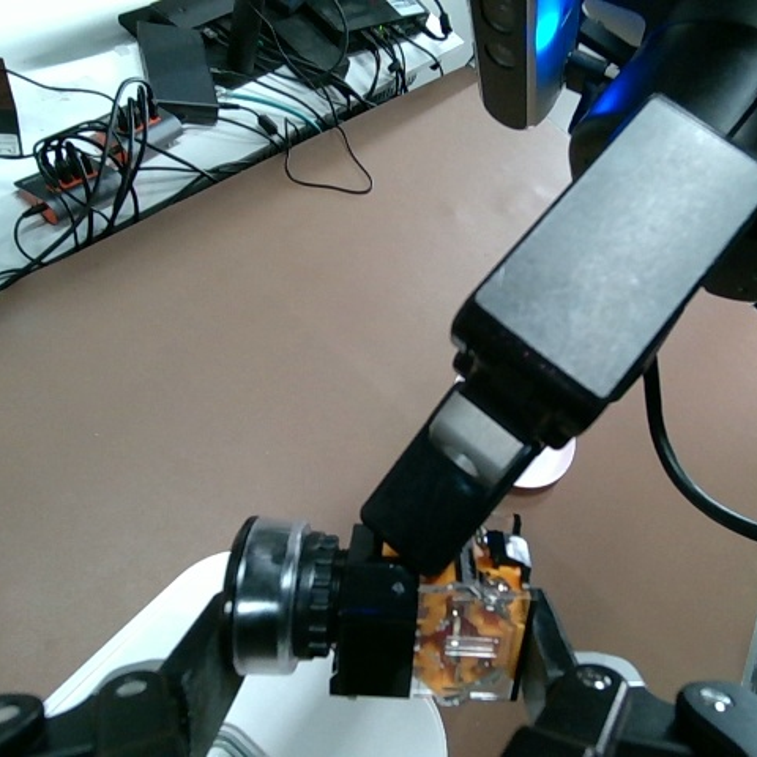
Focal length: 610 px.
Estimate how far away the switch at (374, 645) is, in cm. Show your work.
Real size ≈ 2.9 cm
Edges: (369, 695), (383, 563)
Apparent size = √((383 - 369)² + (695 - 563)²) = 133 px
Depth = focal length · real size / apparent size = 610 · 2.9 / 133 = 13.3 cm
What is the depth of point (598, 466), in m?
0.85
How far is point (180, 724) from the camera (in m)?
0.10
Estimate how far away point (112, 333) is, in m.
0.66
